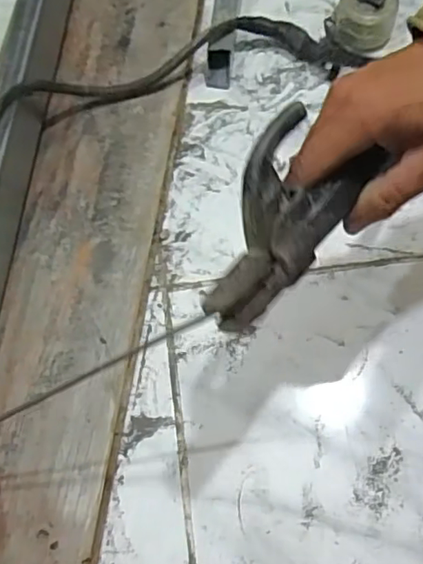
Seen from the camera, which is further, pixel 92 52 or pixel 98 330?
pixel 92 52

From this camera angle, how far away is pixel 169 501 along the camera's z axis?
0.423 metres

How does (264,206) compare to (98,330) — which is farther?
(98,330)

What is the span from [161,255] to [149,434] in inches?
6.90

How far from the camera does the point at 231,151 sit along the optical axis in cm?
59.4

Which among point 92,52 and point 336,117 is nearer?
point 336,117

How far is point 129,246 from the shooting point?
0.533m

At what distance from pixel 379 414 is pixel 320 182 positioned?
0.736 ft

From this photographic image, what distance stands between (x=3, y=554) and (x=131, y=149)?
1.304 feet

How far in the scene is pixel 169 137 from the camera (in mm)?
595

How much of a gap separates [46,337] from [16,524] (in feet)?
0.541

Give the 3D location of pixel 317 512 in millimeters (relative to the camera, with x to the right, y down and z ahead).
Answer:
(88, 192, 408)

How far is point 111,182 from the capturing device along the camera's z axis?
1.870 feet

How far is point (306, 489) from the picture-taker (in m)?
0.418

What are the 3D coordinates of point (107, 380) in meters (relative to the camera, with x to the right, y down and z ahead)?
(-0.091, 0.090, 0.472)

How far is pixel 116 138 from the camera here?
0.598 metres

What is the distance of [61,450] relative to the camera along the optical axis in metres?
0.442

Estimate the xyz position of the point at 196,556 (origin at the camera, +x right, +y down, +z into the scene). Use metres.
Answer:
(-0.013, 0.224, 0.399)

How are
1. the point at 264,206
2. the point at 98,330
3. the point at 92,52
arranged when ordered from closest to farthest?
the point at 264,206 < the point at 98,330 < the point at 92,52

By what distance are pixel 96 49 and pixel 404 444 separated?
20.69 inches

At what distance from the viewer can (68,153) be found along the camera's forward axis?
1.952 feet

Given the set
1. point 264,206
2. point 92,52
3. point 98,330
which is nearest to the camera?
point 264,206

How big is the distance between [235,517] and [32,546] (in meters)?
0.164
